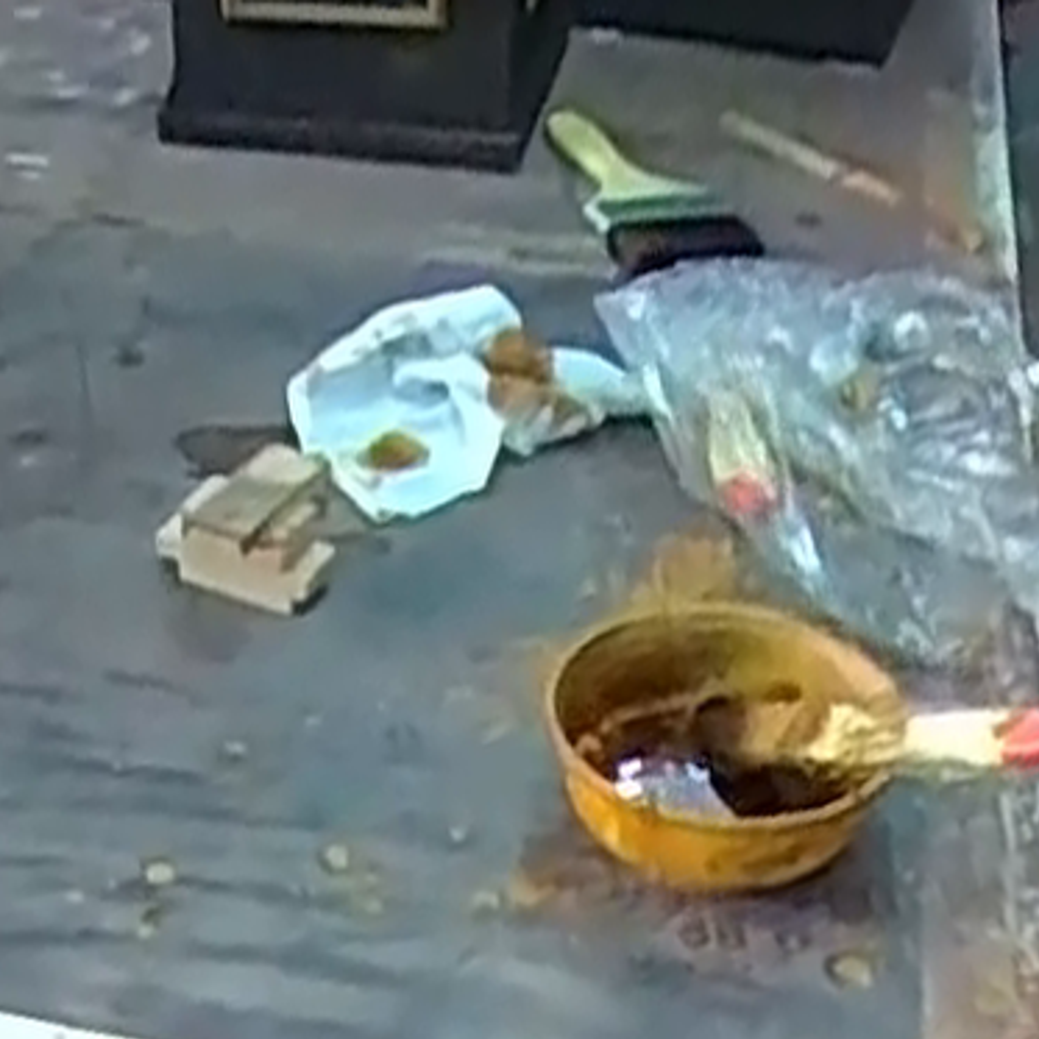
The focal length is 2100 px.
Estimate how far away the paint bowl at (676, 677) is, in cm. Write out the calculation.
Edge pixels: (544, 703), (901, 703)
Real span: about 12.2 cm
Apparent span = 901 - 544 = 357 px
Distance = focal length * real span / apparent span = 2100 * 12.2 / 357 = 71.8 cm
